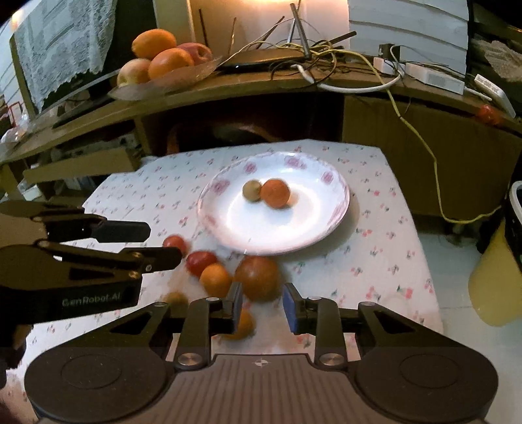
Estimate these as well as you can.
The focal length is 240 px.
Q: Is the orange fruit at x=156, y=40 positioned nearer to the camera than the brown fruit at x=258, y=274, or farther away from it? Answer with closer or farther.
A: Farther
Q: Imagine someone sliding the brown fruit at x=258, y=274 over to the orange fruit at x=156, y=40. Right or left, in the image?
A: Left
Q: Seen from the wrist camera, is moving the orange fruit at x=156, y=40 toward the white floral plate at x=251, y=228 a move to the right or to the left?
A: Right
